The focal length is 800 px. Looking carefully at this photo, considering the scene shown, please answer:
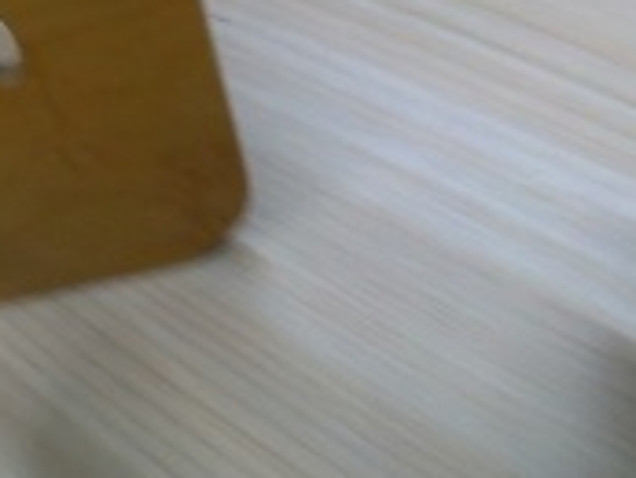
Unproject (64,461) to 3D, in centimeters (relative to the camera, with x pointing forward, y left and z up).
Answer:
(10.8, 3.5, -3.0)

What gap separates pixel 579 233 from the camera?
0.389 ft

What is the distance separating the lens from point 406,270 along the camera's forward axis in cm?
11.8

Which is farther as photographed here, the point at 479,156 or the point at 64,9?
the point at 479,156

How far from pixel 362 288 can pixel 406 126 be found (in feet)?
0.10

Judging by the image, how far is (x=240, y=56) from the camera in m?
0.14

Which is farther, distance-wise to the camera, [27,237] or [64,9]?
[27,237]

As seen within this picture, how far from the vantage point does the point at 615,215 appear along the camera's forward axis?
0.392ft

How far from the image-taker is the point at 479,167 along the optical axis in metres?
0.12

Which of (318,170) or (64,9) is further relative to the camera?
(318,170)

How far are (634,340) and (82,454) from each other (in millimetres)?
76

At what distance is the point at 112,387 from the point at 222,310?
0.02 meters

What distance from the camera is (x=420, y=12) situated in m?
0.14

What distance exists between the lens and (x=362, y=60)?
13.5 cm

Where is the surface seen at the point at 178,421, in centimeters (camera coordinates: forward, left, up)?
(11.0, 1.9, -2.5)

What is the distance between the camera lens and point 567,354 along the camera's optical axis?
11.1 cm

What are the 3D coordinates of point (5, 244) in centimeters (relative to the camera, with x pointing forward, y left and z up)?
(11.1, 4.5, -0.1)

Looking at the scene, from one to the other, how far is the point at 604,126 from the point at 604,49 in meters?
0.01

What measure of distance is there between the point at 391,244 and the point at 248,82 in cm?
3.9

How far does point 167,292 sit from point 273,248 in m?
0.02

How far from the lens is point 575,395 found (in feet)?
0.36
